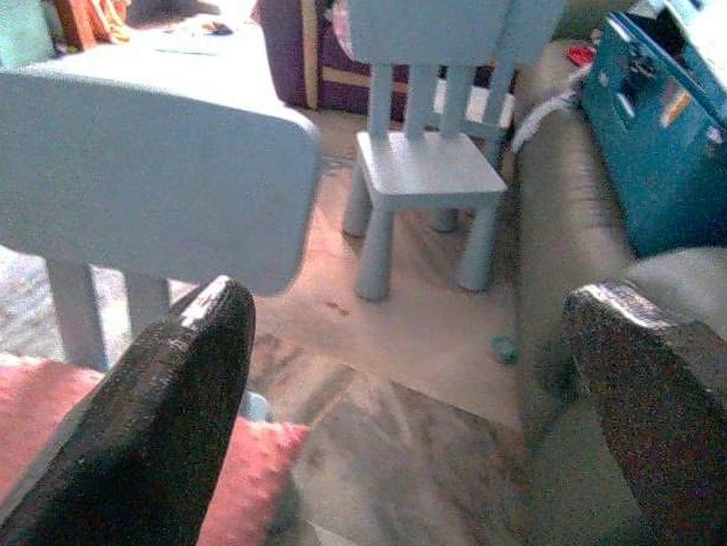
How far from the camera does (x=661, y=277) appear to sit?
450 millimetres

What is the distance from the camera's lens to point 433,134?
48.22 inches

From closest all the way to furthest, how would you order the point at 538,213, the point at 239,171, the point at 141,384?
the point at 141,384, the point at 239,171, the point at 538,213

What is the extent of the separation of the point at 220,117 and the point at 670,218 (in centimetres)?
48.5

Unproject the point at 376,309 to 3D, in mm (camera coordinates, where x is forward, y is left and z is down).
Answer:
(1151, -29, 85)

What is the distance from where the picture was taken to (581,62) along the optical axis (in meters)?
1.189

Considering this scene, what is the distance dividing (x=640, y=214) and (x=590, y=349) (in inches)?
22.90

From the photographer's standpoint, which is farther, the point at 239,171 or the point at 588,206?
the point at 588,206

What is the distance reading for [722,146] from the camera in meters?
0.470

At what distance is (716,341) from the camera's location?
0.235ft

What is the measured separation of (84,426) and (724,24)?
70.0 cm

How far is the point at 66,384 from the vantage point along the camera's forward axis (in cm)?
52.0

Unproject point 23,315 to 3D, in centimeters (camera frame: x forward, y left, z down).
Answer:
(107.5, 74.4, 9.2)

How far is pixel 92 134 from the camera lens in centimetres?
44.6

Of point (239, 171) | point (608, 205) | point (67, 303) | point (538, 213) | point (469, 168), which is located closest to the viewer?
point (239, 171)

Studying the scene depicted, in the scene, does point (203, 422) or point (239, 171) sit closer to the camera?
point (203, 422)

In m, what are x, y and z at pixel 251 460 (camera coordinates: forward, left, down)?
(0.476, 0.108, 0.181)

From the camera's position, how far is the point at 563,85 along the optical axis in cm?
111.2

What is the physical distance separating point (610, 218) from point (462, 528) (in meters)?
0.548

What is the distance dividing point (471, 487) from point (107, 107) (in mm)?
792

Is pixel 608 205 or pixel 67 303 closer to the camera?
pixel 67 303

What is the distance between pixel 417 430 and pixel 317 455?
19.4 cm

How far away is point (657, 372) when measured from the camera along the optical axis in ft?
0.241
